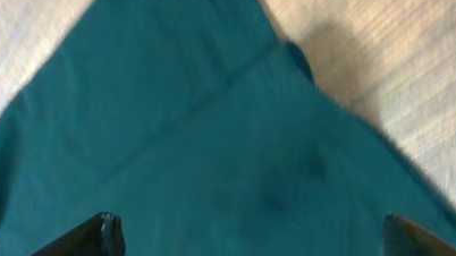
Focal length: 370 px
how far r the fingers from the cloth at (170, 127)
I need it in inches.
7.2 inches
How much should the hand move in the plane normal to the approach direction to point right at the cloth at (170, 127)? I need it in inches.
2.4 inches to the left, 2.4 inches down
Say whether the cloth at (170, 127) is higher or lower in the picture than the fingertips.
higher
